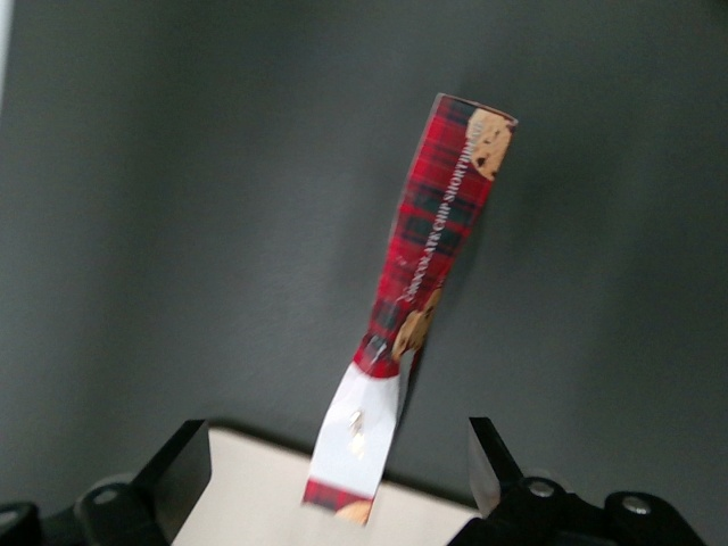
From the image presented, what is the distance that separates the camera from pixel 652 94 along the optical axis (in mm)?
295

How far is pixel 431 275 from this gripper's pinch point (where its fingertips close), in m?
0.113

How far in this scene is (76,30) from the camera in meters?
0.320

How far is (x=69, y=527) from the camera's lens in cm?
9.9

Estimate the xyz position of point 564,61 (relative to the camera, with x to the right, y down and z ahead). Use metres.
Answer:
(0.134, -0.147, 0.297)

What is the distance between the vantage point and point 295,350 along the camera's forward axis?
1.105 ft

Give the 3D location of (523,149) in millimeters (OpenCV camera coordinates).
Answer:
(109, -90, 307)

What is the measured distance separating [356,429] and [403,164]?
0.182 m

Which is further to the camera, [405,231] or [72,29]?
[72,29]

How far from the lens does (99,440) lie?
36.5 cm

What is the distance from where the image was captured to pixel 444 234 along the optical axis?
0.237 meters

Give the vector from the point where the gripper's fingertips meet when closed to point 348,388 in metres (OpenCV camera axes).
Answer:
(0.000, 0.018, 0.119)

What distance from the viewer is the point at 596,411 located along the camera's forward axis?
0.326m

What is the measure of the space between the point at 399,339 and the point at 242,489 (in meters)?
0.195

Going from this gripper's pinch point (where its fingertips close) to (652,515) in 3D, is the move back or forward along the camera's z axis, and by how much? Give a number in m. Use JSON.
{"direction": "back", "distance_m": 0.073}

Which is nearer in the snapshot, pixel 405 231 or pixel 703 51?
pixel 405 231

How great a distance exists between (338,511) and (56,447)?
25.7cm

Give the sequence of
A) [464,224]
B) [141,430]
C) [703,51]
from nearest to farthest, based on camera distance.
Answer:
1. [464,224]
2. [703,51]
3. [141,430]

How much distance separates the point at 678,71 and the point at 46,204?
46.5 centimetres

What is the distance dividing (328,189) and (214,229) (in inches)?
3.59

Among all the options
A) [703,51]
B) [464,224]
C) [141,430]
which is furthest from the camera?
[141,430]

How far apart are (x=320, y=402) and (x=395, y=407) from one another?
0.075m

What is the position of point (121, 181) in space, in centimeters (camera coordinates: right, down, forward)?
(-18.6, -7.4, 33.1)

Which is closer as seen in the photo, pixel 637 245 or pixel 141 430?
pixel 637 245

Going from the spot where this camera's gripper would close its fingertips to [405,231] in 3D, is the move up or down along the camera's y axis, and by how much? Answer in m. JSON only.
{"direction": "up", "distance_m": 0.079}

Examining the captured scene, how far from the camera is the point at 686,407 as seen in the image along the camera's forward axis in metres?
0.319

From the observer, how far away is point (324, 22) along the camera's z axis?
0.304 meters
